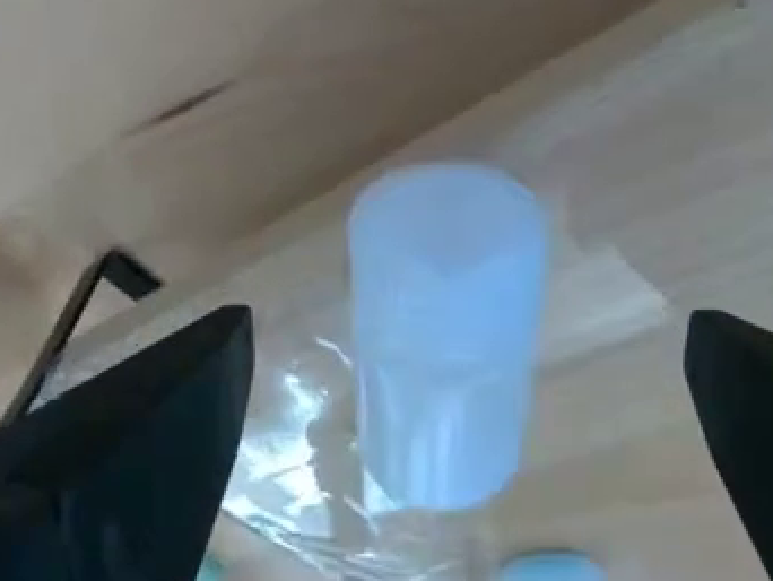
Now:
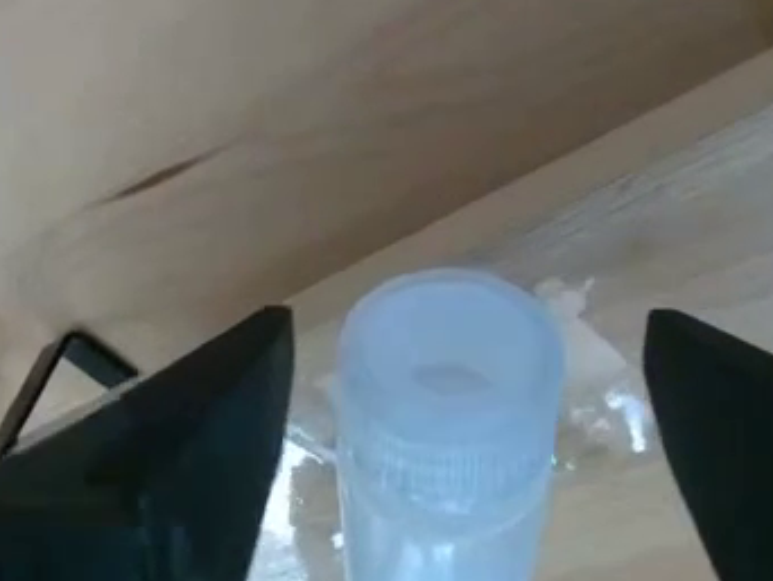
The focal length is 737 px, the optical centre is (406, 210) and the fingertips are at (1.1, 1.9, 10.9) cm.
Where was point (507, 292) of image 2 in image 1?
[496, 180]
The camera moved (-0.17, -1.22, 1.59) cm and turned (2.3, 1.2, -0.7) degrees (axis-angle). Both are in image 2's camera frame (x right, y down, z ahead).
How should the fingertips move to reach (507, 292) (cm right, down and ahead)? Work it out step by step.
Match in image 1: (496, 180)
Lens distortion: small
Without the rotation = (496, 180) rotated by (-2.3, -1.2, 0.7) degrees = (480, 211)
Parallax in y = 211 - 292 = -81 px
Pixels from centre = 211 - 210 = 1 px
Depth = (focal length * move down - pixels from centre * move ahead) / parallax = (737 * (-1.22) - 1 * 1.59) / (-81) = (-899.14 - 1.59) / (-81) = -900.73 / (-81) = 11.1 cm
Right of the camera = (x - centre x) * depth / focal length = (507 - 406) * 11.1 / 737 = 1.5 cm
Down from the camera = (y - centre y) * depth / focal length = (292 - 210) * 11.1 / 737 = 1.2 cm
Offset = (right, down, depth) - fingertips = (1.5, 1.2, 11.1) - (1.1, 1.9, 10.9) = (0.4, -0.7, 0.2) cm
Would the fingertips close on that exact spot? yes
